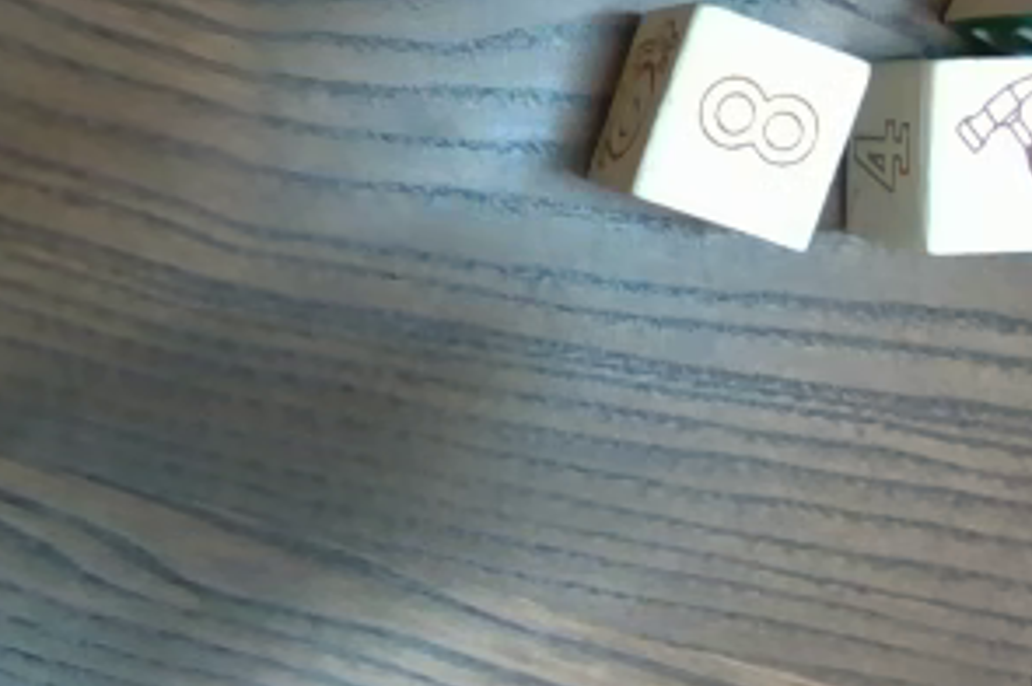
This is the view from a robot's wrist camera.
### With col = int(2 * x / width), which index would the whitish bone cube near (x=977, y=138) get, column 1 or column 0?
Column 1.

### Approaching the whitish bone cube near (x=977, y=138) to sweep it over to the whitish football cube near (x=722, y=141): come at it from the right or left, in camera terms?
Right.

